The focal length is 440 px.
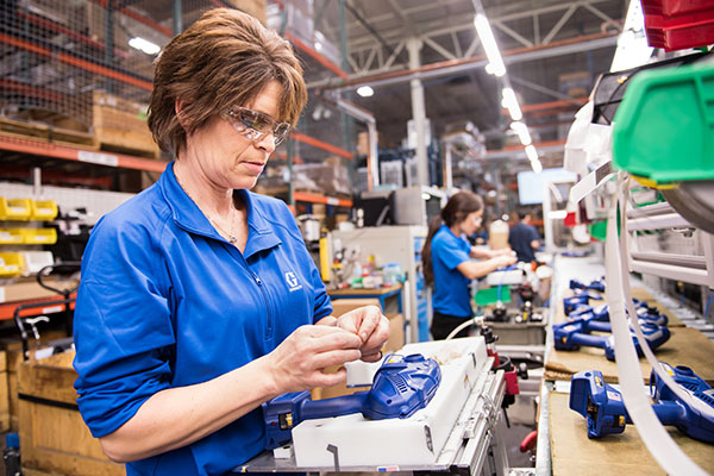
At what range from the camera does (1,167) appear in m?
4.12

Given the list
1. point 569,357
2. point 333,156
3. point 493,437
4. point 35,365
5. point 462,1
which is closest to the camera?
point 493,437

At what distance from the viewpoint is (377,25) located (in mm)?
7844

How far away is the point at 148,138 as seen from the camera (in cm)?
363

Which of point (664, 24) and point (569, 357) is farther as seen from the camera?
point (569, 357)

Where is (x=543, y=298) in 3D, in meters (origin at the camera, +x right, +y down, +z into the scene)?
(2.00, 0.65, 4.70)

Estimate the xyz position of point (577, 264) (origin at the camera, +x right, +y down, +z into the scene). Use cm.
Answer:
(275, 33, 543)

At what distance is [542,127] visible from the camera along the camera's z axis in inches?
403

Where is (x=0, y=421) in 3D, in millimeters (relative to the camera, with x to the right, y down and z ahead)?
(-2272, 1172, 2785)

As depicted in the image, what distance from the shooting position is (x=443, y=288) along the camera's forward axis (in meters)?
3.06

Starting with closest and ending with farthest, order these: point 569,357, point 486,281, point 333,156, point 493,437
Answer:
point 493,437 → point 569,357 → point 486,281 → point 333,156

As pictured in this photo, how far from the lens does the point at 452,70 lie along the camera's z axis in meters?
5.34

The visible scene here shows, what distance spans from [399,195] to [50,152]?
3.18 m

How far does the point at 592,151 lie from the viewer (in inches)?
51.9

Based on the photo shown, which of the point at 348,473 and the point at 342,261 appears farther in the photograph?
the point at 342,261

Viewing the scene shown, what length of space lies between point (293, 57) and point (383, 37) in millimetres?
7870

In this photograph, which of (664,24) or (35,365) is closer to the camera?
(664,24)

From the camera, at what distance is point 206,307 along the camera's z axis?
0.81 metres

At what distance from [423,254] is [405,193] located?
1.62 metres

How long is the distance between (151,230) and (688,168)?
79cm

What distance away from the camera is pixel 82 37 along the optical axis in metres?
3.65

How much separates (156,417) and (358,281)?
136 inches

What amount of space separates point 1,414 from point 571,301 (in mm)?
3564
